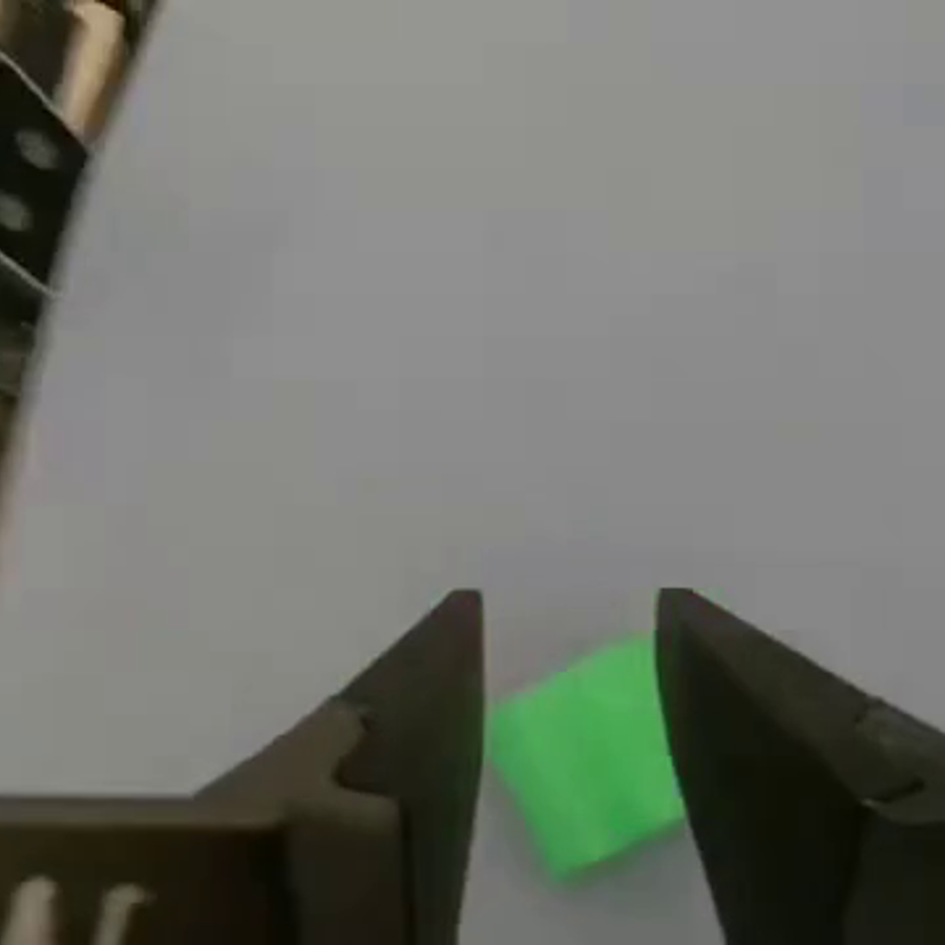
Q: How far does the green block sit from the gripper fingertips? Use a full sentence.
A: The separation between the fingertips and the green block measures 5.4 centimeters.
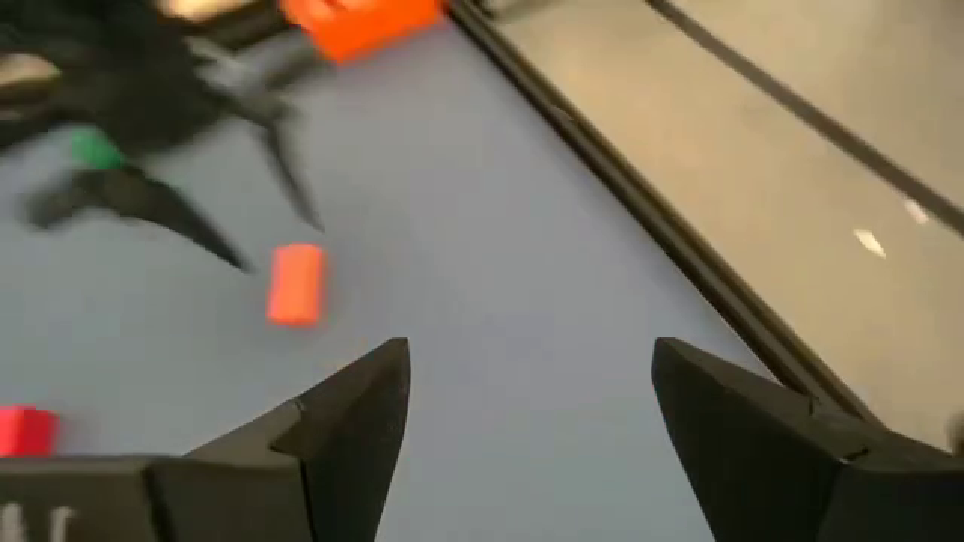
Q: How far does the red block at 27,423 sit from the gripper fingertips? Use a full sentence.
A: The separation between the fingertips and the red block at 27,423 measures 37.8 centimeters.
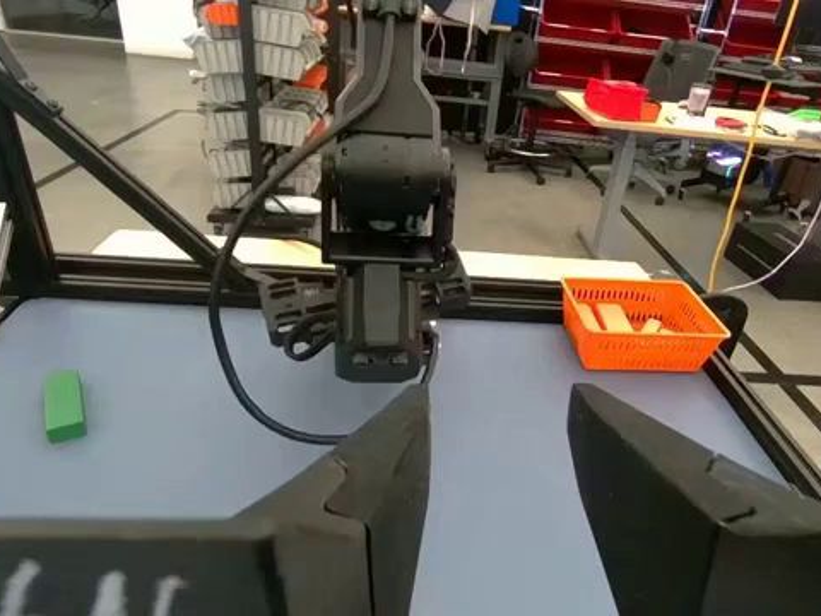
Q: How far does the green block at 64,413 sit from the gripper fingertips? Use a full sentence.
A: The separation between the fingertips and the green block at 64,413 measures 44.5 centimeters.
